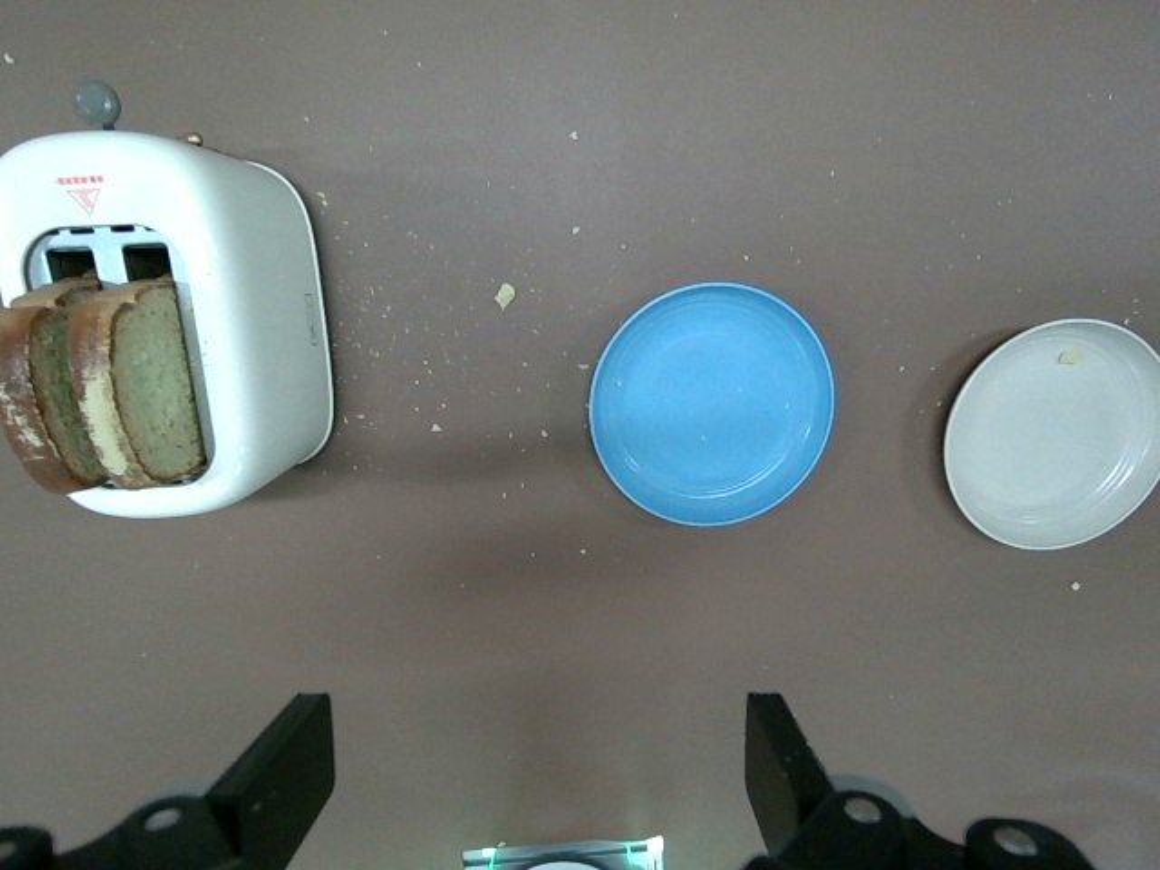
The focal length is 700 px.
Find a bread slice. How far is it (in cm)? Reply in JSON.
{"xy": [127, 339], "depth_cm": 35.0}
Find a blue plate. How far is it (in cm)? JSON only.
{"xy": [711, 408], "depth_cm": 58.5}
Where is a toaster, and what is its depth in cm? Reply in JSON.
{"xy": [131, 207], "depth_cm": 38.5}
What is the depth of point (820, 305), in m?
0.575
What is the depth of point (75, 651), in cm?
61.3
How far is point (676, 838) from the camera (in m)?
0.684
